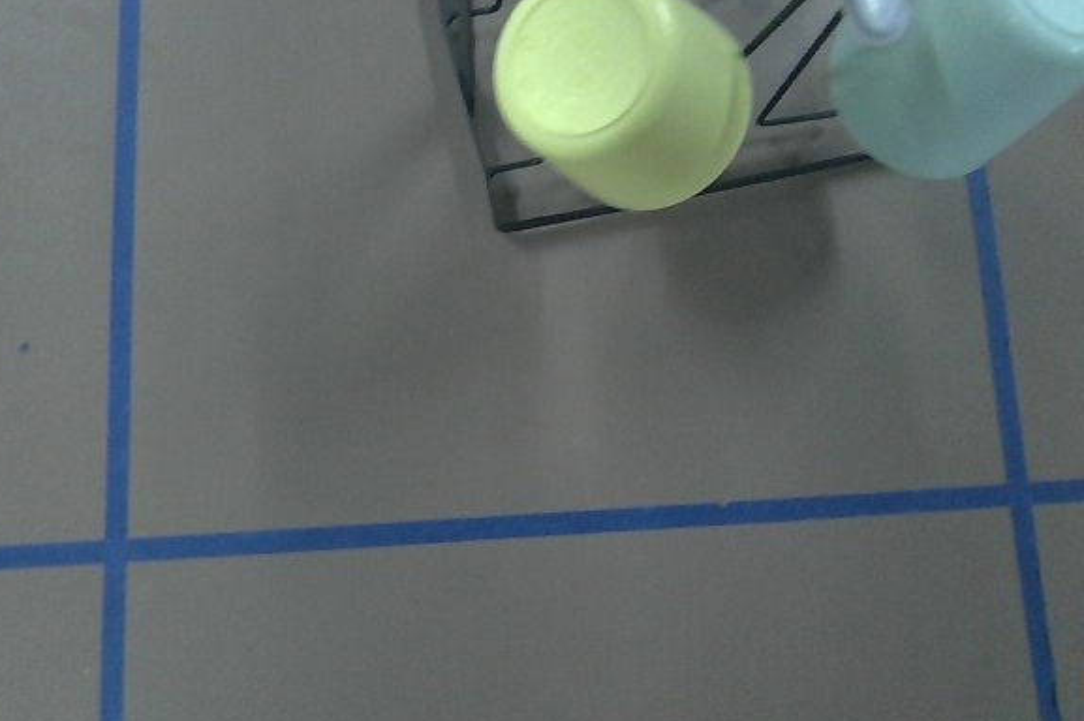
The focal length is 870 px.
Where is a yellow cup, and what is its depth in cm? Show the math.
Location: (622, 83)
Endpoints: (558, 168), (687, 2)
Span in the image = sqrt((687 - 558)**2 + (168 - 2)**2) = 210 px
Actual span ~ 6.2 cm
Depth = focal length * actual span / span in the image = 870 * 6.2 / 210 = 25.7 cm
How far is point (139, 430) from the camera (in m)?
0.396
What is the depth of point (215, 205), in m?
0.412
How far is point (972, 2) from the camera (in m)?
0.268
